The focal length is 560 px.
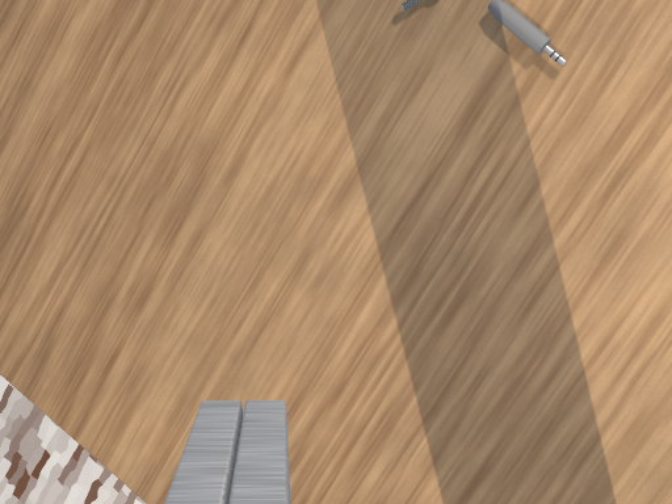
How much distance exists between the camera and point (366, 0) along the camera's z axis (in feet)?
1.064

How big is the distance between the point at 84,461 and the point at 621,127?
1.545 m

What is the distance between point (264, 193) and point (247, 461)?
264 millimetres

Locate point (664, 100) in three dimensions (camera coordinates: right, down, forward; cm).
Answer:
(16.4, -7.5, 28.0)

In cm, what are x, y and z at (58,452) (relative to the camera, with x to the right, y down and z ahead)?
(-73.2, 52.8, 148.6)

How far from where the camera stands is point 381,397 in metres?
0.316

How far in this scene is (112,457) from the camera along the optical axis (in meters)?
0.365

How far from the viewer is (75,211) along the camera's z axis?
377 millimetres

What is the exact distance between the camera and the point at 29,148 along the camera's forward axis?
389 millimetres

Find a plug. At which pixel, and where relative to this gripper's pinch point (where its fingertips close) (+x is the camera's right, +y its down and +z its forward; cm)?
(524, 29), offset (11.3, -14.7, 19.0)

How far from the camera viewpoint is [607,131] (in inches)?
11.31

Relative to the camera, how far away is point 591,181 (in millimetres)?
289

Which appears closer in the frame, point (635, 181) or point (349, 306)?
point (635, 181)

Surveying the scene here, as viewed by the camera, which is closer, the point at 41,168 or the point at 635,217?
the point at 635,217

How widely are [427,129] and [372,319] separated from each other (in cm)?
11.1

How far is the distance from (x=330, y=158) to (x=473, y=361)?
0.140 meters

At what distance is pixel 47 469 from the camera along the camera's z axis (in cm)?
149.4

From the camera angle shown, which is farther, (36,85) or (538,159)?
(36,85)
